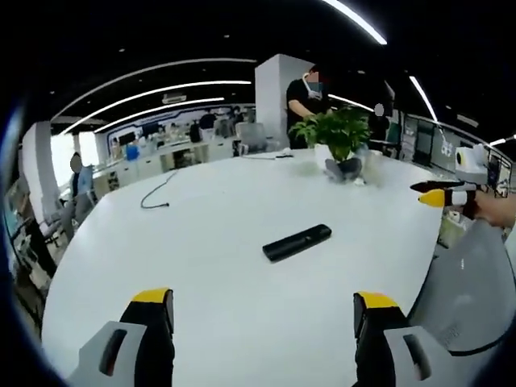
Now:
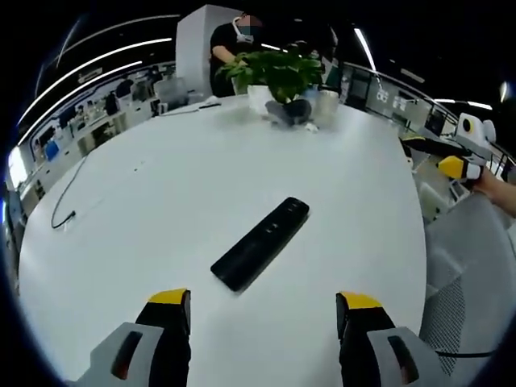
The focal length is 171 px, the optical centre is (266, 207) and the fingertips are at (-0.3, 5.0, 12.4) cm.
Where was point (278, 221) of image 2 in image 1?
[310, 235]
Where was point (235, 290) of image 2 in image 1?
[271, 260]
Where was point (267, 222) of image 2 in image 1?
[304, 234]
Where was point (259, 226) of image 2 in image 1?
[298, 235]
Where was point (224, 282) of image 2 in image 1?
[267, 254]
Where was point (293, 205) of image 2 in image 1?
[322, 229]
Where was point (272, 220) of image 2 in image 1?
[307, 234]
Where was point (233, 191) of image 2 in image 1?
[288, 216]
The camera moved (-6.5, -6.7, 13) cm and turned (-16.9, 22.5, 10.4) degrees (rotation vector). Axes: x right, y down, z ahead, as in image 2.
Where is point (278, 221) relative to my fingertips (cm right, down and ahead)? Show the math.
Match in image 1: (310, 235)
Lens distortion: small
Without the rotation = (310, 235) rotated by (16.9, -22.5, -10.4) degrees = (241, 182)
Parallax in y = 182 − 221 = -39 px
Pixels from centre = 182 − 207 = -25 px
Depth = (focal length × move down − pixels from centre × move ahead) / parallax = (171 × (-6.7) − (-25) × 13) / (-39) = (-1145.7 − (-325)) / (-39) = -820.7 / (-39) = 21.0 cm
Right of the camera = (x − centre x) × depth / focal length = (278 − 266) × 21.0 / 171 = 1.5 cm
Down from the camera = (y − centre y) × depth / focal length = (221 − 207) × 21.0 / 171 = 1.7 cm
From the fingertips = (right, down, depth) − fingertips = (1.5, 1.7, 21.0) − (-0.3, 5.0, 12.4) = (1.8, -3.3, 8.6) cm
Between the fingers? no
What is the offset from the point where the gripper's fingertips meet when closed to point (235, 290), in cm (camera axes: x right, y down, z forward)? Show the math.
Match in image 1: (271, 260)
Lens distortion: small
Without the rotation = (271, 260) rotated by (16.9, -22.5, -10.4) degrees = (208, 214)
Parallax in y = 214 − 290 = -76 px
Pixels from centre = 214 − 207 = 7 px
Depth = (focal length × move down − pixels from centre × move ahead) / parallax = (171 × (-6.7) − 7 × 13) / (-76) = (-1145.7 − 91) / (-76) = -1236.7 / (-76) = 16.3 cm
Right of the camera ≈ -3.4 cm
Down from the camera ≈ 8.7 cm
From the fingertips = (right, down, depth) − fingertips = (-3.4, 8.7, 16.3) − (-0.3, 5.0, 12.4) = (-3.1, 3.7, 3.9) cm
Between the fingers? no
